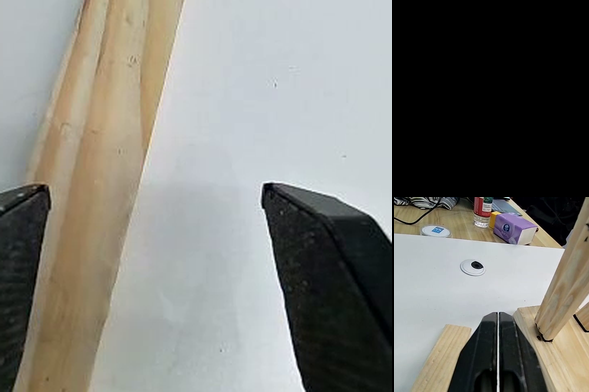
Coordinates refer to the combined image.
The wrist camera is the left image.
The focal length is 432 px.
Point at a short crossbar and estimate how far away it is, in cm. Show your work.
Pixel: (113, 111)
Endpoints: (38, 137), (143, 163)
Span in the image = √((143 - 38)² + (163 - 137)²) = 108 px
Real span ≈ 2.7 cm
Depth = focal length · real span / span in the image = 432 · 2.7 / 108 = 10.8 cm
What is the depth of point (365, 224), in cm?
7.0
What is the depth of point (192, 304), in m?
0.115
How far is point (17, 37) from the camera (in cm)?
12.8
